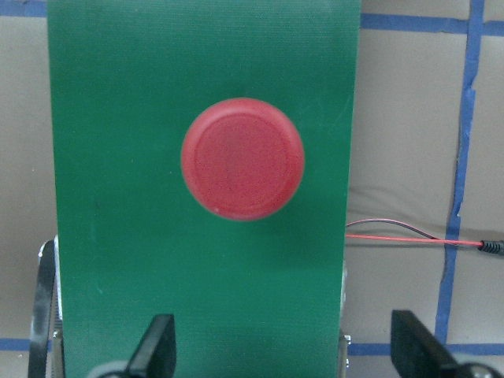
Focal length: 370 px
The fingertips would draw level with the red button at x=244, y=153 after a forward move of 0.3 in.
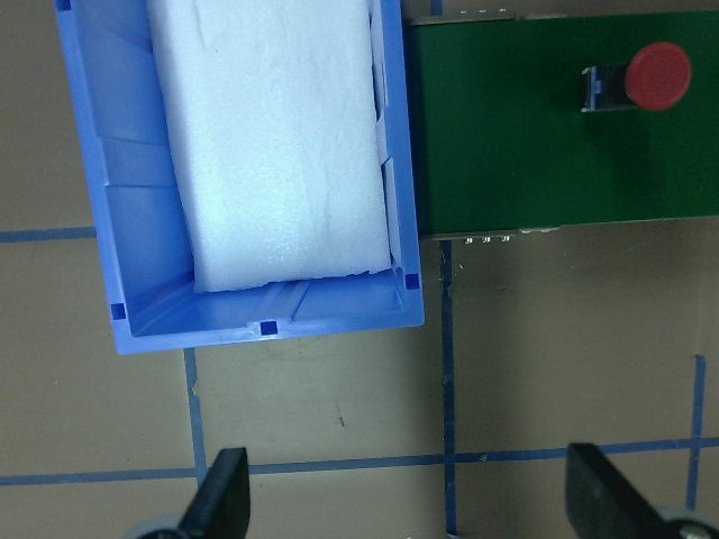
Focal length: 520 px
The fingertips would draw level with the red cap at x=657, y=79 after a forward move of 7.0 in.
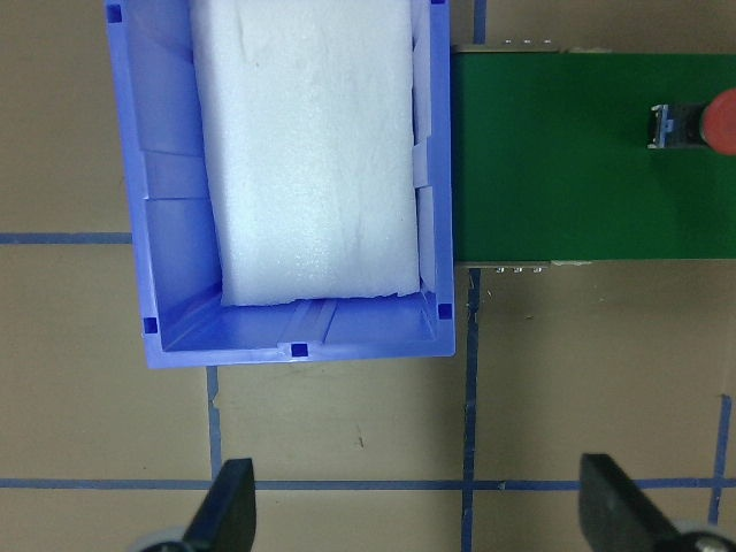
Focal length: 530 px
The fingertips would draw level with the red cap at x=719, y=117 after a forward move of 7.4 in.
